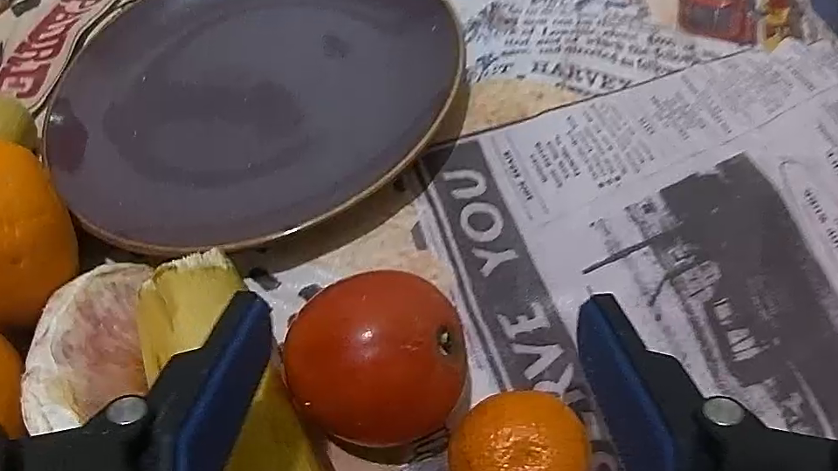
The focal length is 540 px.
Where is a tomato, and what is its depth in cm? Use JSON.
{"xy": [375, 350], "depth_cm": 12.3}
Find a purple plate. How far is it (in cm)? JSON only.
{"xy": [259, 94], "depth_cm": 23.0}
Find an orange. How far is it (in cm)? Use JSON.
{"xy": [521, 453], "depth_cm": 11.8}
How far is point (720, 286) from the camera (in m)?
0.169
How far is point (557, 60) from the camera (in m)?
0.244
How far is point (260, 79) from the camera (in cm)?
23.7
